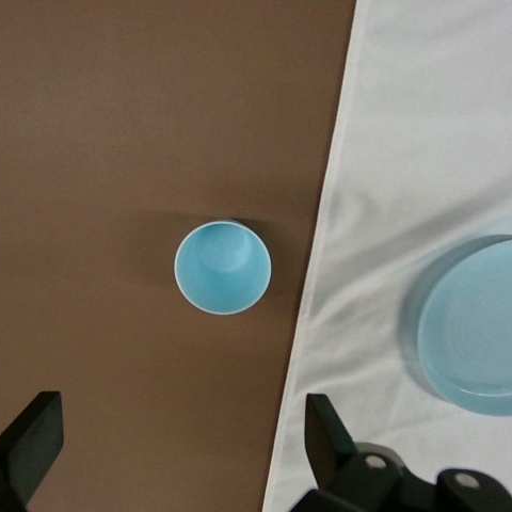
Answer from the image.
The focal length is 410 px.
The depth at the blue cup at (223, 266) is 0.41m.
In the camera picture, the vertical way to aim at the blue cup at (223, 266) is up.
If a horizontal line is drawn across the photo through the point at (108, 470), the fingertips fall above it.
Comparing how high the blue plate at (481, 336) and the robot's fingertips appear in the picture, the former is higher.
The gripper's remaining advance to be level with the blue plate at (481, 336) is 0.25m.
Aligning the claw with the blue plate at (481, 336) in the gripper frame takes 0.29m right and 0.04m down.
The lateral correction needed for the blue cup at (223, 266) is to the right.
